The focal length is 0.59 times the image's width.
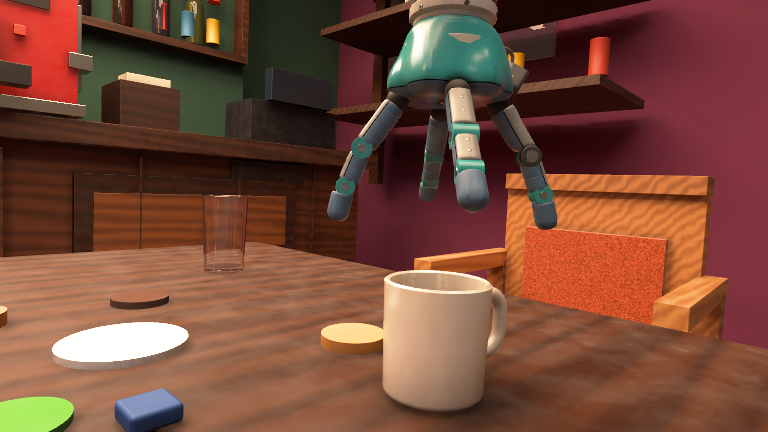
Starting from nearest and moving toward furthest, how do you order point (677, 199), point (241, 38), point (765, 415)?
point (765, 415) → point (677, 199) → point (241, 38)

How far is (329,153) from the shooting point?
2384 millimetres

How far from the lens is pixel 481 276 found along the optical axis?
292.4 cm

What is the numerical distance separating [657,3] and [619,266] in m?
1.63

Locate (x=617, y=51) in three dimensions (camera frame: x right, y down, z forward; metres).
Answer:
(1.192, -0.840, 2.356)

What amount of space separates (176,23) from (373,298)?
99.29 inches

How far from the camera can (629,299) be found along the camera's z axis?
4.223 feet

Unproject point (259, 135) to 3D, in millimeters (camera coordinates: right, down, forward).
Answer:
(-601, -389, 2228)

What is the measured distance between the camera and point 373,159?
8.591 ft

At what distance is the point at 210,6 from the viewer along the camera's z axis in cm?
266.5

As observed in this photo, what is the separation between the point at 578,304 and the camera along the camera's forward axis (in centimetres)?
138.4

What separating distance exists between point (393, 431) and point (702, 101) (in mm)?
2430

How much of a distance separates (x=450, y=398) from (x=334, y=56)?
3804 mm

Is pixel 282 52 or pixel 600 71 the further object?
pixel 282 52

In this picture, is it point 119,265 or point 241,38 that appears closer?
point 119,265

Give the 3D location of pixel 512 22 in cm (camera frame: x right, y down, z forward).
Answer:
(69.7, -105.0, 250.5)

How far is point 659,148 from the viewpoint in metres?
2.23

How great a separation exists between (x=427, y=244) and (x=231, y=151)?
5.349ft

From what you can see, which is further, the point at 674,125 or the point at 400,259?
the point at 400,259

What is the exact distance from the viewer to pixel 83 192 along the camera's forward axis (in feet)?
5.42

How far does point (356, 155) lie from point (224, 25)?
110.54 inches

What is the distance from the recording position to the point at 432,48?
286 millimetres

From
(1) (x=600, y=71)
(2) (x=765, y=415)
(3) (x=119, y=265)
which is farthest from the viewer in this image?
(1) (x=600, y=71)
